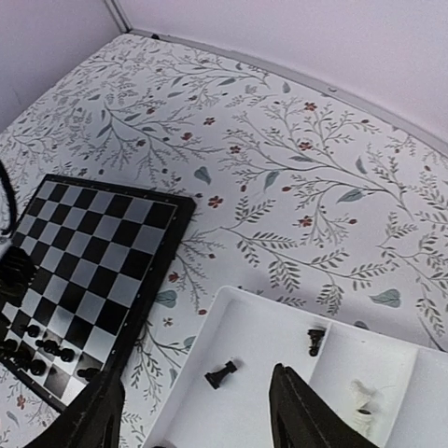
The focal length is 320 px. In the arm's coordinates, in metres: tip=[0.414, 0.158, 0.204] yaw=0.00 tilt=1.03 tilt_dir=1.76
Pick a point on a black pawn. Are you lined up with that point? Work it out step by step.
Black pawn: at (214, 378)
Where the gripper would land if lowered straight down: (260, 390)
Gap right in the image ≈ -0.040 m
Gap up in the image ≈ 0.014 m
Image right, in the arm's axes = (cos(yaw), sin(yaw)) = (cos(0.00), sin(0.00)) = (1.000, 0.000)
Image up, in the arm's axes = (-sin(yaw), cos(yaw)) = (0.000, 1.000)
Move = gap right · image right + gap up · image up = -0.040 · (1.000, 0.000) + 0.014 · (0.000, 1.000) = (-0.040, 0.014) m
Target = tip + move = (0.414, 0.158) + (-0.040, 0.014) = (0.374, 0.172) m
Distance to move = √((-0.040)² + 0.014²) = 0.042 m
Lined up (within 0.02 m)? 0.042 ≥ 0.02, so no
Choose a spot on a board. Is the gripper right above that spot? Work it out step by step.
Board: at (100, 242)
Where the gripper would land if lowered straight down: (260, 390)
Gap right in the image ≈ -0.172 m
Gap up in the image ≈ 0.174 m
Image right, in the arm's axes = (cos(yaw), sin(yaw)) = (cos(0.00), sin(0.00)) = (1.000, 0.000)
Image up, in the arm's axes = (-sin(yaw), cos(yaw)) = (0.000, 1.000)
Move = gap right · image right + gap up · image up = -0.172 · (1.000, 0.000) + 0.174 · (0.000, 1.000) = (-0.172, 0.174) m
Target = tip + move = (0.414, 0.158) + (-0.172, 0.174) = (0.242, 0.332) m
Distance to move = √((-0.172)² + 0.174²) = 0.245 m
Lined up (within 0.02 m)? 0.245 ≥ 0.02, so no
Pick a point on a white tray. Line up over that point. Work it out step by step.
White tray: at (429, 400)
Where the gripper would land if lowered straight down: (260, 390)
Gap right in the image ≈ 0.151 m
Gap up in the image ≈ -0.039 m
Image right, in the arm's axes = (cos(yaw), sin(yaw)) = (cos(0.00), sin(0.00)) = (1.000, 0.000)
Image up, in the arm's axes = (-sin(yaw), cos(yaw)) = (0.000, 1.000)
Move = gap right · image right + gap up · image up = 0.151 · (1.000, 0.000) + (-0.039) · (0.000, 1.000) = (0.151, -0.039) m
Target = tip + move = (0.414, 0.158) + (0.151, -0.039) = (0.565, 0.119) m
Distance to move = √(0.151² + (-0.039)²) = 0.156 m
Lined up before moving (within 0.02 m)? 0.156 ≥ 0.02, so no
